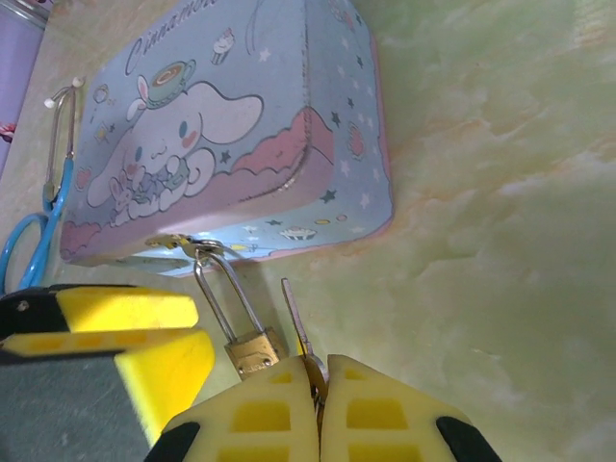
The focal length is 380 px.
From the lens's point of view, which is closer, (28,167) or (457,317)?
(457,317)

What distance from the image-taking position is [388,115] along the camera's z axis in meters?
0.194

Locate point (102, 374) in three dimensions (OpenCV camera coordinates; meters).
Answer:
(-0.059, 0.041, 0.106)

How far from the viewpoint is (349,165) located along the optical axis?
5.67 inches

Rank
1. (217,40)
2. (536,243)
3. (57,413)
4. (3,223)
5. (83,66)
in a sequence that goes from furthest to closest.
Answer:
(3,223)
(83,66)
(217,40)
(536,243)
(57,413)

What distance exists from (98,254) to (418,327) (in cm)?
15.7

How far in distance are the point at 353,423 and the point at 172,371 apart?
0.243ft

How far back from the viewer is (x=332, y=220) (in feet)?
0.516

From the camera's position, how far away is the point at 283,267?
21.0cm

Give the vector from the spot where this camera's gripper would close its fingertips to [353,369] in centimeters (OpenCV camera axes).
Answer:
(0.8, -0.6, -0.9)

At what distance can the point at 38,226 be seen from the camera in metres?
0.440

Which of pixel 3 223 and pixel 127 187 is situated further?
pixel 3 223

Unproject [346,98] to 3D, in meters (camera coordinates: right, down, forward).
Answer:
(0.015, -0.054, 0.153)

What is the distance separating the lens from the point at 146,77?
0.197 metres

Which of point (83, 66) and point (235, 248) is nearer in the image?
point (235, 248)

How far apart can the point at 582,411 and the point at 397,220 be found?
0.319ft

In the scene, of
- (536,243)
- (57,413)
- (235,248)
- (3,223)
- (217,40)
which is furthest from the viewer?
(3,223)

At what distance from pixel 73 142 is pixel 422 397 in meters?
0.490

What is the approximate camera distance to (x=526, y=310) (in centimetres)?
13.8

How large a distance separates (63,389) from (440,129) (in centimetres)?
17.4

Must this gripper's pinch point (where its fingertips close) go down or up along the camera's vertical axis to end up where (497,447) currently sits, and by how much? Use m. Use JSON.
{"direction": "down", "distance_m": 0.041}

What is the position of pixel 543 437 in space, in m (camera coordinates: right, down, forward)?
(0.079, 0.070, 0.126)

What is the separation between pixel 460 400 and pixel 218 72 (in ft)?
0.544

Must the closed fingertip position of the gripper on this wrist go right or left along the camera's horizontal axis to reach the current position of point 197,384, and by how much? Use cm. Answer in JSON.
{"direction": "left", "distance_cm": 4.1}

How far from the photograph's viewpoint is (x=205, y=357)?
0.447 ft

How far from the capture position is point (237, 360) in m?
0.188

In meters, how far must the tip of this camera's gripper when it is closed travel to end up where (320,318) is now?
0.095
